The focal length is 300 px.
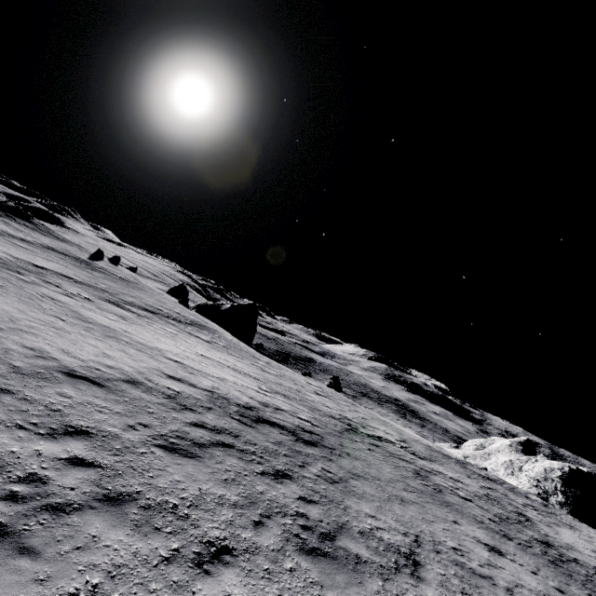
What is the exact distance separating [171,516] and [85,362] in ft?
23.3

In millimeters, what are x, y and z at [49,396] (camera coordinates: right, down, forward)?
(-6285, 2488, 7547)

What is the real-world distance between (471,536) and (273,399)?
34.7 feet

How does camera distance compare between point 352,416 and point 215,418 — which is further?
point 352,416

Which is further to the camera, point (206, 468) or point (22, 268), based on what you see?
point (22, 268)

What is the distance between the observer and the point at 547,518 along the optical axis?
19.9 m

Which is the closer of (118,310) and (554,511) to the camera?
(118,310)

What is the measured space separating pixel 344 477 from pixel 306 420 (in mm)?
5175

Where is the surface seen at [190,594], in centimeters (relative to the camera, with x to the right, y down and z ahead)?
(-161, 444, 446)

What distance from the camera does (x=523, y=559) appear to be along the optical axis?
38.6 ft

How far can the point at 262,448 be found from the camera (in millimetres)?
10414

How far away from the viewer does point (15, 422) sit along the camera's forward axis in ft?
20.1

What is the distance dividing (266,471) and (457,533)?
26.9ft

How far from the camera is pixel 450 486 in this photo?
16781 millimetres

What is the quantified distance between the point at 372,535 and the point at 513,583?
550 cm

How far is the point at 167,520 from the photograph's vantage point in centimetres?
557

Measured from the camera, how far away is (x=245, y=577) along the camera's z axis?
5.17 meters

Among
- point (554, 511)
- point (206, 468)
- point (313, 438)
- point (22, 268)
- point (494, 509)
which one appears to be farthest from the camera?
point (554, 511)

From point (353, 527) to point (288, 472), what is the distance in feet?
7.86

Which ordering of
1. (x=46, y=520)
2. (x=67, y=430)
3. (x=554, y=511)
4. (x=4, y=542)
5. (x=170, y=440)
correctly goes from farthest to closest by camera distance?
(x=554, y=511), (x=170, y=440), (x=67, y=430), (x=46, y=520), (x=4, y=542)

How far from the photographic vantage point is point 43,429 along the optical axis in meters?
6.31

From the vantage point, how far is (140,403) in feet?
30.8

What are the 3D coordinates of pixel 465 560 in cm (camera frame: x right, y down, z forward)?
(533, 836, 951)
